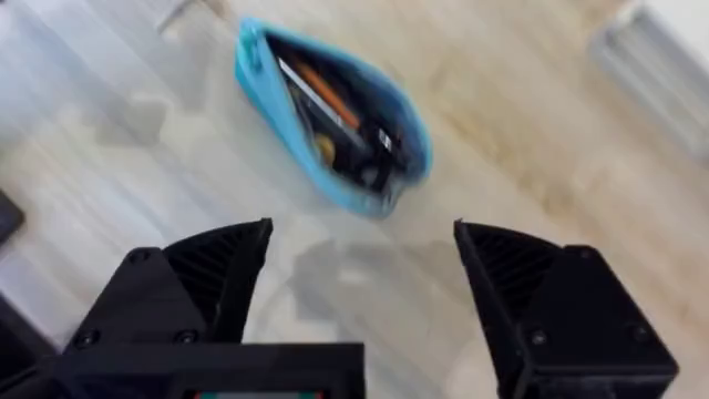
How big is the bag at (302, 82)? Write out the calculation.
Actual size ≈ 21.0 cm
Edge pixels: (242, 22), (406, 186)
Size in pixels = sqrt((406 - 242)^2 + (186 - 22)^2) = 232 px
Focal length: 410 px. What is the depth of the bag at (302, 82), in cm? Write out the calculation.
Depth = focal length * actual size / size in pixels = 410 * 21.0 / 232 = 37.1 cm
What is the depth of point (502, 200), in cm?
43.5
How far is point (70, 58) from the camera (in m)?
0.433
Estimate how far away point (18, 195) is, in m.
0.419
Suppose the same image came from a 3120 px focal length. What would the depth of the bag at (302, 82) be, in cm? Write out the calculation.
Depth = focal length * actual size / size in pixels = 3120 * 21.0 / 232 = 282.4 cm
